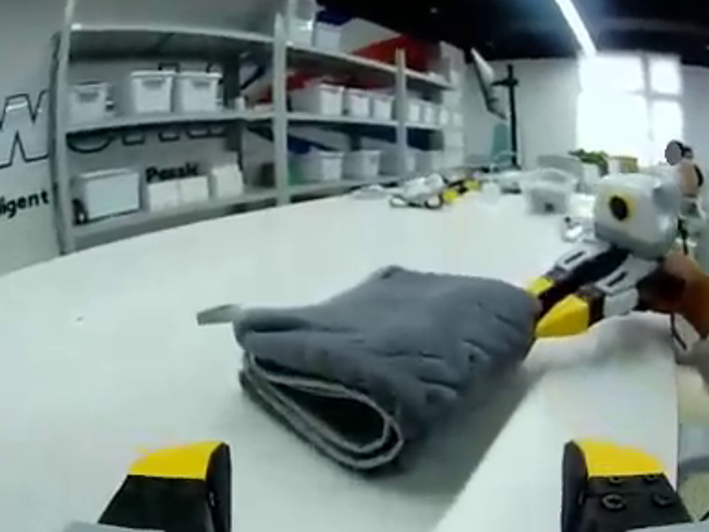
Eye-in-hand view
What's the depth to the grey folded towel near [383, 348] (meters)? approx. 0.20 m
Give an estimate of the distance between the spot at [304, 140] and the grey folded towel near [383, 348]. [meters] approx. 3.65 m
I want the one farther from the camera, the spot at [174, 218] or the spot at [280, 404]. the spot at [174, 218]
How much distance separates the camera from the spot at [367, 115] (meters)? approx. 3.29 m
